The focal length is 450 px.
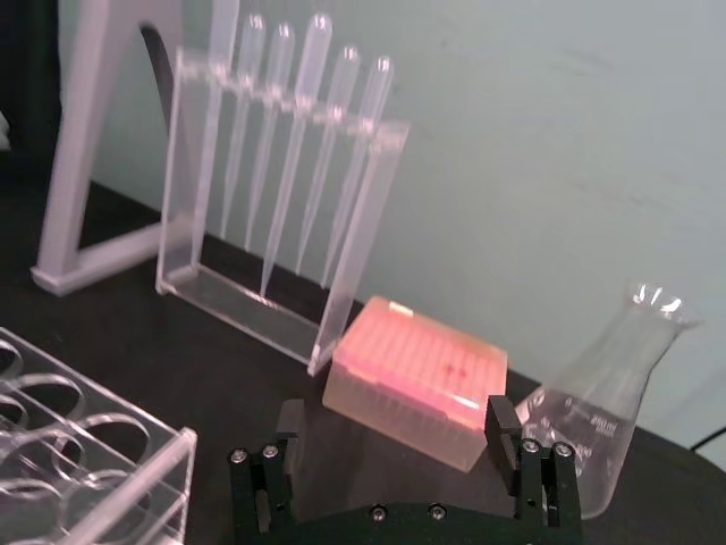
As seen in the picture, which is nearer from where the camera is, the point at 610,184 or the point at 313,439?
the point at 313,439

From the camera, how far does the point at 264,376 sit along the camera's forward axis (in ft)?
1.091

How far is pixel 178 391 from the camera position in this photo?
300 mm

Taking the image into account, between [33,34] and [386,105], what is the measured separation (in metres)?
0.620

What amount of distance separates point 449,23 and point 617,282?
0.445 meters

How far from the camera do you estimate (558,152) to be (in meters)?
0.619

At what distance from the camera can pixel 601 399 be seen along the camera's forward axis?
0.278 m

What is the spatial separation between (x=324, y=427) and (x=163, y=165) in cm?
71.2

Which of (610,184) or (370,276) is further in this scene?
(370,276)

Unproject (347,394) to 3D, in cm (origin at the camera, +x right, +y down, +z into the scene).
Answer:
(-1.0, 8.5, 31.3)

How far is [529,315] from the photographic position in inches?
28.80

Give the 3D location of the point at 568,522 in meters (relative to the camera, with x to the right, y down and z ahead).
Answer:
(0.054, 0.065, 0.115)

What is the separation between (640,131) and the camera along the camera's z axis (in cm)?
57.8

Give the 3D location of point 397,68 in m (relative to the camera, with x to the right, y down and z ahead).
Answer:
(0.051, -0.297, 0.645)

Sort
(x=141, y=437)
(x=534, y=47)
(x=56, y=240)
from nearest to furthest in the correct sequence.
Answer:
(x=141, y=437) → (x=56, y=240) → (x=534, y=47)

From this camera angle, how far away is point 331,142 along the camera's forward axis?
0.964 feet

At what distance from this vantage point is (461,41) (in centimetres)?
60.7

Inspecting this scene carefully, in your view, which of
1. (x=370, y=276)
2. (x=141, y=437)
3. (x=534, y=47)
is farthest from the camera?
(x=370, y=276)

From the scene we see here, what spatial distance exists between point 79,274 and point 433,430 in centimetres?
29.4

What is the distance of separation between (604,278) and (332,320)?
1.680 ft

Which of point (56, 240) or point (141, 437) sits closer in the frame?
point (141, 437)

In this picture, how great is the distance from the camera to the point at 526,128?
0.621 meters

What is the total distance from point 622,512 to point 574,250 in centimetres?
42.6
